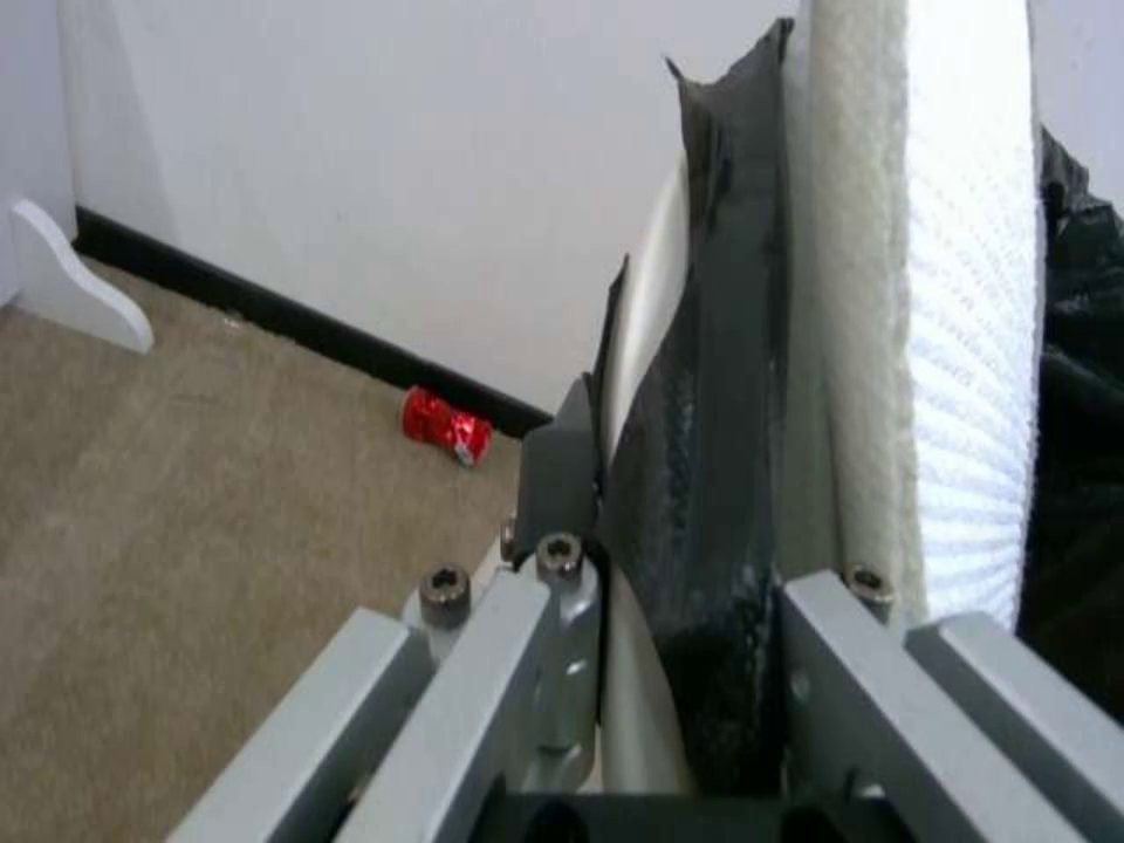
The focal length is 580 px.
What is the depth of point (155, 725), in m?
0.54
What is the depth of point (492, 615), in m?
0.08
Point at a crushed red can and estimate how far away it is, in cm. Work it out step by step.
Position in the image: (446, 424)
Opposite edges: (403, 407), (487, 448)
Apparent size = sqrt((487 - 403)^2 + (448 - 407)^2) = 93 px
Actual size: about 13.2 cm
Distance from the camera = focal length * actual size / apparent size = 580 * 13.2 / 93 = 82.3 cm
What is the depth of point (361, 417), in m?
0.85
